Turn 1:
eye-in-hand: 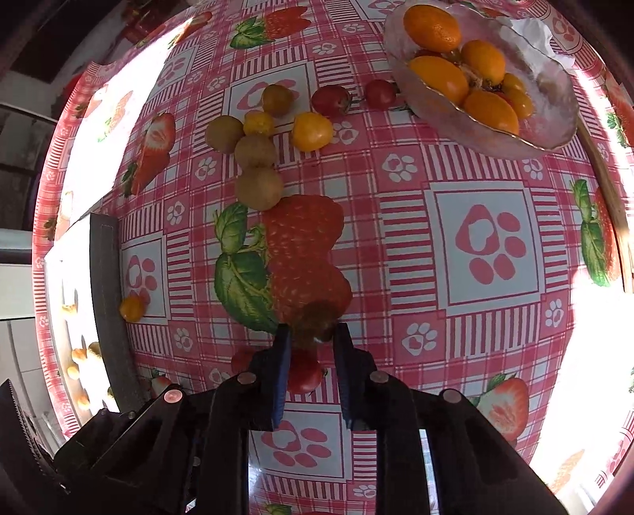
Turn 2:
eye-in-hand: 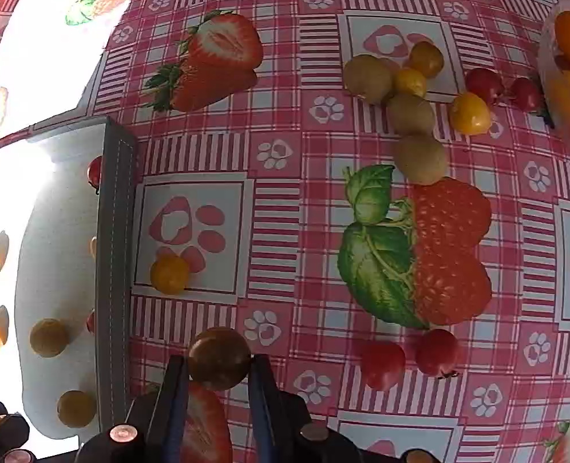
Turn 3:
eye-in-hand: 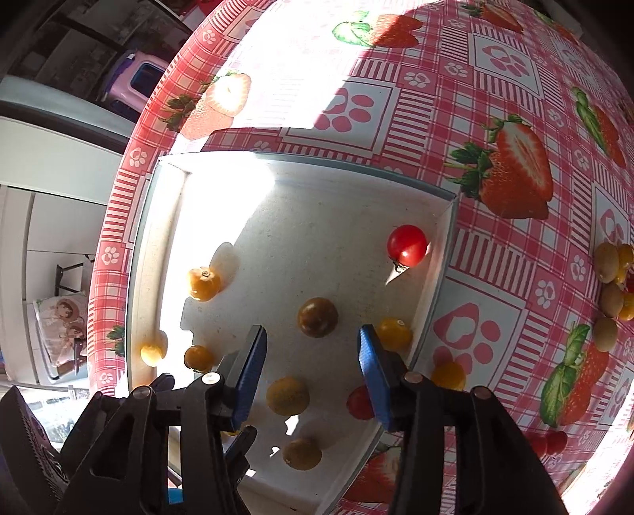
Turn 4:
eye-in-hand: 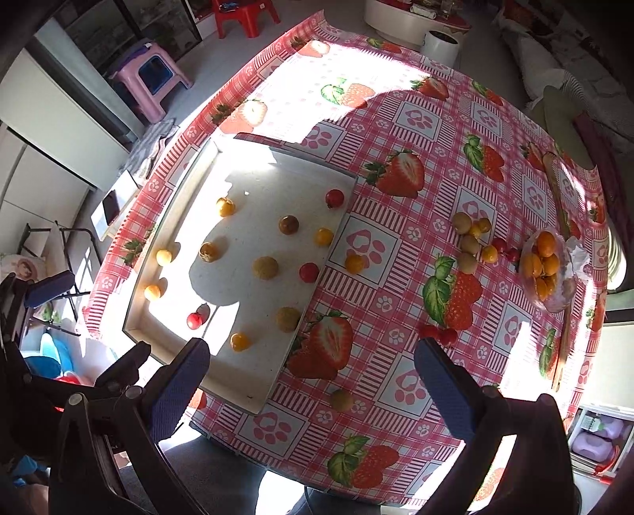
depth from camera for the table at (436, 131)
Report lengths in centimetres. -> approx. 30.2 centimetres
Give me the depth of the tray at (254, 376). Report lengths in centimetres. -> approx. 25.7 centimetres
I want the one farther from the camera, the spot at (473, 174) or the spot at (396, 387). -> the spot at (473, 174)
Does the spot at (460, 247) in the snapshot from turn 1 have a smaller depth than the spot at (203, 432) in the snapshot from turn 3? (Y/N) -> N
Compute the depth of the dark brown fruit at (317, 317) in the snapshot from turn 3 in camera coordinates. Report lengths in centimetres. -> approx. 12.9 centimetres
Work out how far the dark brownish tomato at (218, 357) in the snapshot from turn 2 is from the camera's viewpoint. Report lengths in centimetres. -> approx. 10.9 centimetres
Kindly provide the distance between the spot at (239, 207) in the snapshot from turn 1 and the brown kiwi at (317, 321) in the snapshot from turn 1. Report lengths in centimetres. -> approx. 8.5 centimetres
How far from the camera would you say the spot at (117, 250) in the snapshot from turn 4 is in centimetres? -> approx. 25.2 centimetres
